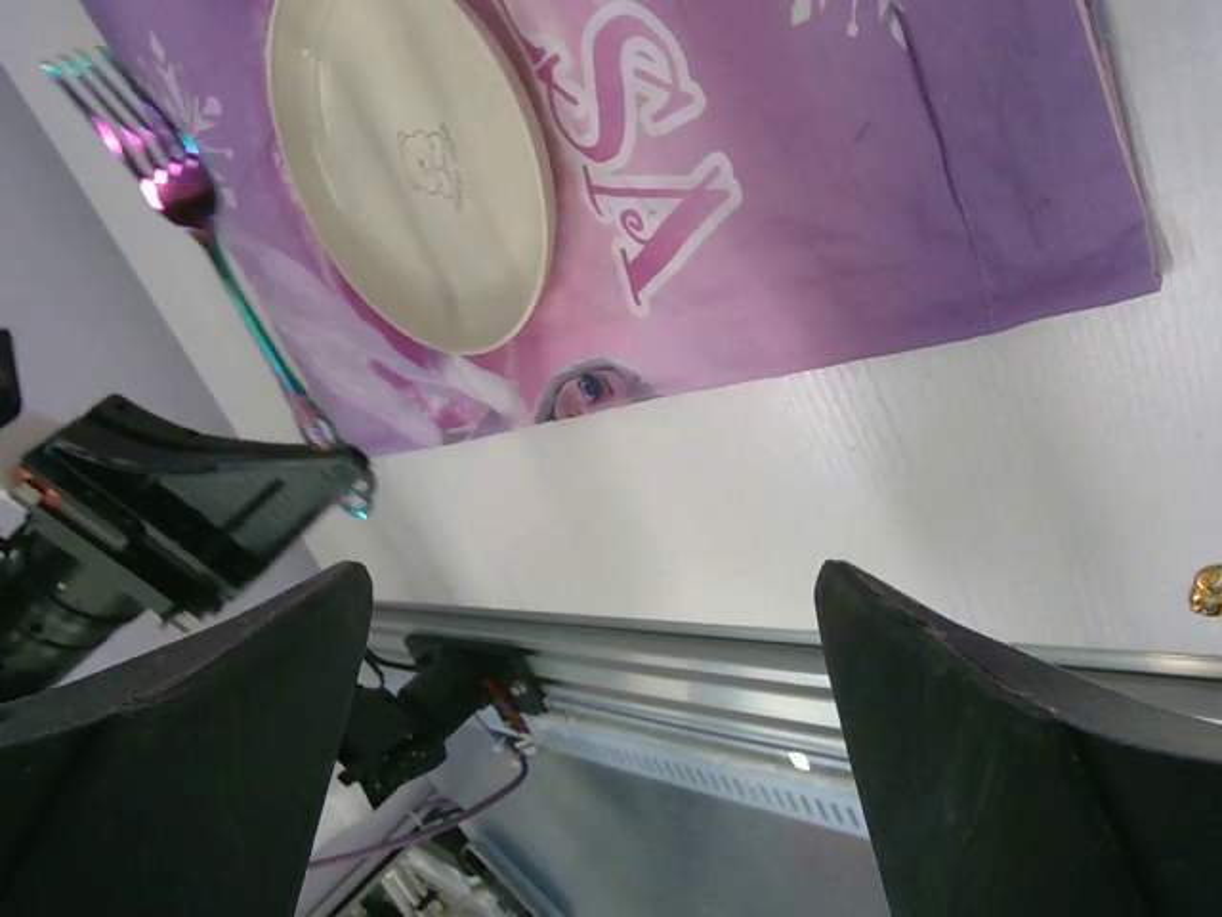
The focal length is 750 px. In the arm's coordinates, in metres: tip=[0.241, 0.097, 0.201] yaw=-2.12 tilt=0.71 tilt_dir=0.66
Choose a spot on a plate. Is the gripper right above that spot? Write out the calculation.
Plate: at (409, 134)
Going straight down, the gripper lands at: (923, 283)
Gap right in the picture ≈ -0.272 m
Gap up in the picture ≈ 0.010 m
Picture right, in the arm's axes = (cos(yaw), sin(yaw)) = (cos(-2.12), sin(-2.12)) = (-0.522, -0.853)
Picture up, in the arm's axes = (-sin(yaw), cos(yaw)) = (0.853, -0.522)
Move = gap right * picture right + gap up * picture up = -0.272 * (-0.522, -0.853) + 0.010 * (0.853, -0.522) = (0.151, 0.227) m
Target = tip + move = (0.241, 0.097) + (0.151, 0.227) = (0.392, 0.324) m
Length of the move = sqrt(0.151^2 + 0.227^2) = 0.273 m
Lined up (within 0.02 m)? 0.273 >= 0.02, so no
